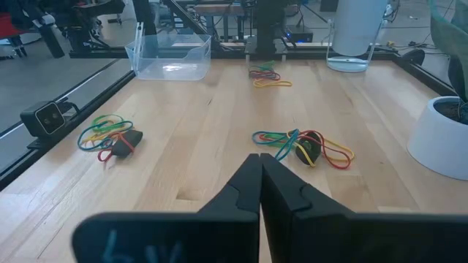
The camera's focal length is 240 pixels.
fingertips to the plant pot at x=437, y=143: 317mm
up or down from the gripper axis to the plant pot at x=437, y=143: down
